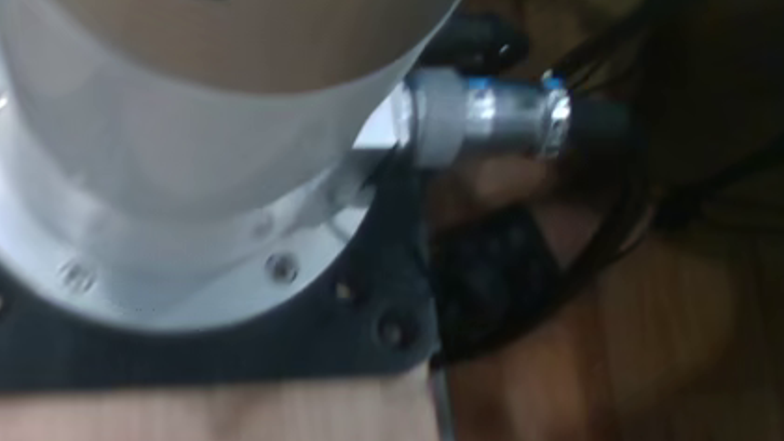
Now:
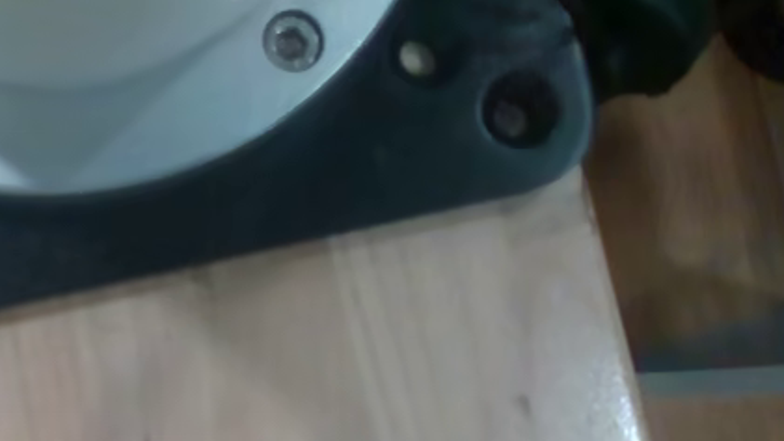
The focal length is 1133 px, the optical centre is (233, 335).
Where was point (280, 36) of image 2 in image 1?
[274, 265]
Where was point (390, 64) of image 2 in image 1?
[330, 291]
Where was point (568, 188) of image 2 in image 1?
[419, 376]
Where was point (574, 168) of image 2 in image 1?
[423, 364]
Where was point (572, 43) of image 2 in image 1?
[430, 298]
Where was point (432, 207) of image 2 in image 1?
[343, 375]
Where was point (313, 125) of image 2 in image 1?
[286, 317]
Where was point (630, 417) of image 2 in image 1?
out of view
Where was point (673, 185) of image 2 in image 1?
out of view
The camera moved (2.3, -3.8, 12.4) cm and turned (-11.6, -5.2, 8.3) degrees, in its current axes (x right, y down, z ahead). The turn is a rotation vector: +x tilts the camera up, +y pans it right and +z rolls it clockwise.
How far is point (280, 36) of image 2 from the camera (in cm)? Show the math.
Same point in image 1: (274, 265)
Lens distortion: small
Corrected for the turn = (274, 265) rotated by (11.6, 5.2, -8.3) degrees = (353, 15)
Disparity in x = 353 - 280 = 73 px
Pixels from centre = 353 - 233 = 120 px
Depth = (focal length × move right - pixels from centre × move ahead) / disparity = (1133 × 2.3 - 120 × 12.4) / 73 = (2605.9 - 1488) / 73 = 1117.9 / 73 = 15.3 cm
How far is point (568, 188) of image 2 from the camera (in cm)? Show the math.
Same point in image 1: (419, 376)
Lens distortion: small
Corrected for the turn = (419, 376) rotated by (11.6, 5.2, -8.3) degrees = (517, 108)
Disparity in y = 108 - 188 = -80 px
Pixels from centre = 108 - 335 = -227 px
Depth = (focal length × move down - pixels from centre × move ahead) / disparity = (1133 × (-3.8) - (-227) × 12.4) / (-80) = (-4305.4 - (-2814.8)) / (-80) = -1490.6 / (-80) = 18.6 cm
